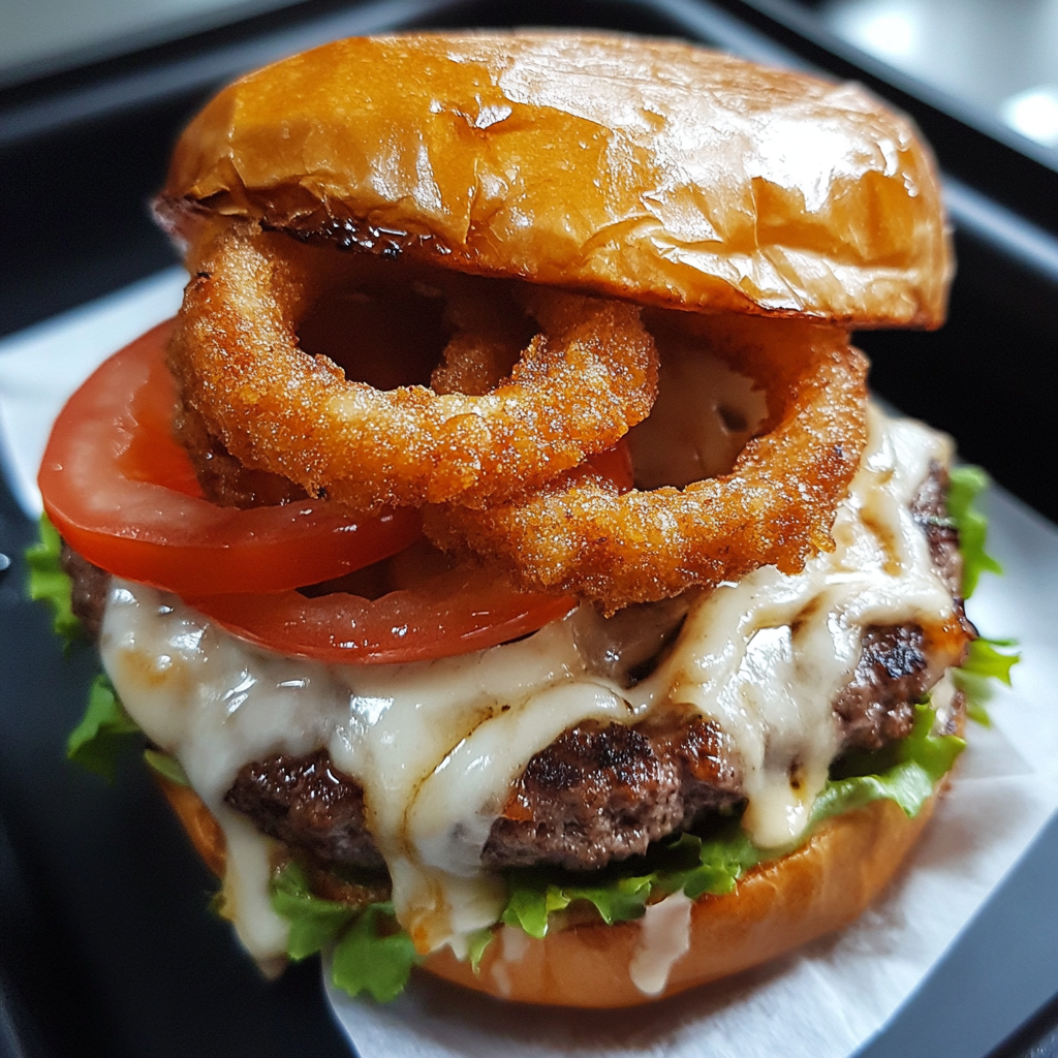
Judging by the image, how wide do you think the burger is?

The span of the burger from edge to edge is 11.8cm.

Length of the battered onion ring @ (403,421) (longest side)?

The longest measurement of the battered onion ring @ (403,421) is around 5.8cm.

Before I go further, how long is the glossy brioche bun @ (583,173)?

The longest visible dimension of the glossy brioche bun @ (583,173) is 9.4cm.

